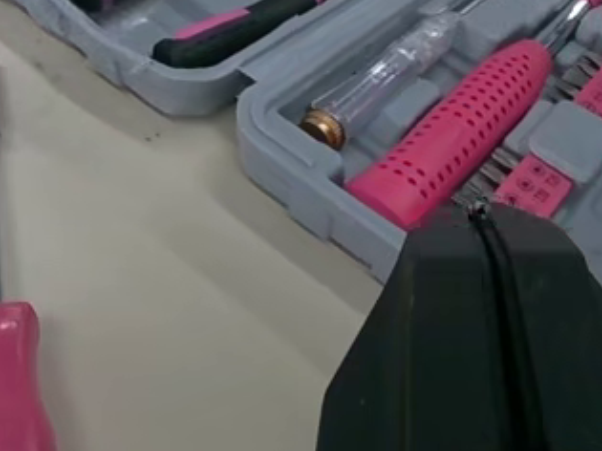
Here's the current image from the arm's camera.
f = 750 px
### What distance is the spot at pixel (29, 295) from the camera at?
6.9 inches

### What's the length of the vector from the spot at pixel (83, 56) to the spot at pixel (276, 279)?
3.5 inches

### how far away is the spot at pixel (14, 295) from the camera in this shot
6.8 inches

